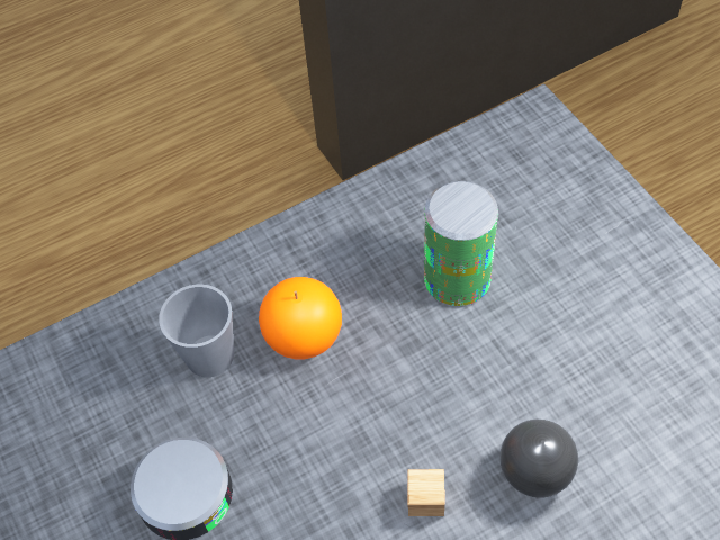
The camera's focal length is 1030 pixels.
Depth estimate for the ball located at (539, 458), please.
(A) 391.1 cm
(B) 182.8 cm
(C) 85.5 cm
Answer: (C)
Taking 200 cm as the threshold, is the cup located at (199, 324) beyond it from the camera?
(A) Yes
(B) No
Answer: (B)
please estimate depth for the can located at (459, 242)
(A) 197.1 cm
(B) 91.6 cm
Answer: (B)
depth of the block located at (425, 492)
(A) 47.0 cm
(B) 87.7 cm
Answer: (B)
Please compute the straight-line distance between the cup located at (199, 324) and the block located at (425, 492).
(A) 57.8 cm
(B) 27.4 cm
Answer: (B)
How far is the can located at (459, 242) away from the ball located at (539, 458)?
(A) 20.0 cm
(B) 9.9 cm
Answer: (A)
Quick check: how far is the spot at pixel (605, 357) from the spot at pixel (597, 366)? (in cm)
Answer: 1.3 cm
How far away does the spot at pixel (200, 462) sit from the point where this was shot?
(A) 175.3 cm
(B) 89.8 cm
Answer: (B)
